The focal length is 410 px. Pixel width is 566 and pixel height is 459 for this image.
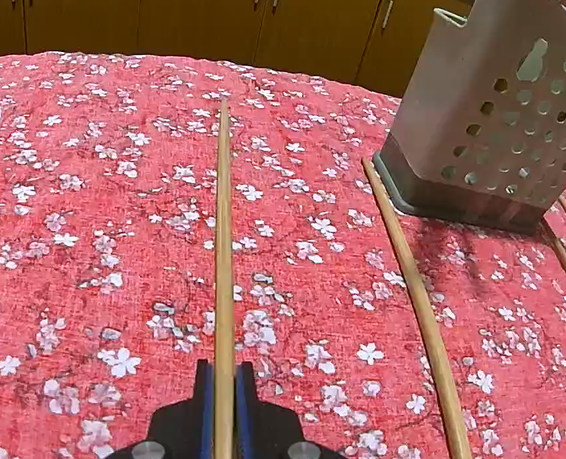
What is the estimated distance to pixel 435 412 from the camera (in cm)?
13.5

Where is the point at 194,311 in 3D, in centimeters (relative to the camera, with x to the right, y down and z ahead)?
(-3.1, 2.9, 14.0)

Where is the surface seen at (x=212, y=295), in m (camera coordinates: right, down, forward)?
(-0.026, 0.024, 0.147)

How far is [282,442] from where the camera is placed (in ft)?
0.269

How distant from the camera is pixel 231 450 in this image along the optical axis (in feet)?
0.315

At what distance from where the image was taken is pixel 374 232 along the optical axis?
0.658 ft

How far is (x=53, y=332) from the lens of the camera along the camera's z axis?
0.117 meters

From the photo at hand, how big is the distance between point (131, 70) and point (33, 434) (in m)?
0.253

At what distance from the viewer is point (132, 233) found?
159mm

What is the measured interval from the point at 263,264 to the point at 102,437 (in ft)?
0.304

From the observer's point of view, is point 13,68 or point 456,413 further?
point 13,68

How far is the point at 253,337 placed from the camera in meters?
0.139

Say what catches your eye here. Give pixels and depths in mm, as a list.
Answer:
- beige perforated utensil holder (510, 129): 187 mm
- wooden chopstick (222, 256): 155 mm

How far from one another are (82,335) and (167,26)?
1244 millimetres

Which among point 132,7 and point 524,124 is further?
point 132,7

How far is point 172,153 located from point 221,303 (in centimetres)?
10.1

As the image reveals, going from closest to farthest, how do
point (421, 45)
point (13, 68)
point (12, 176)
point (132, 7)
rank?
point (12, 176) → point (13, 68) → point (132, 7) → point (421, 45)

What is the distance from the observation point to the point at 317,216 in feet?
0.649
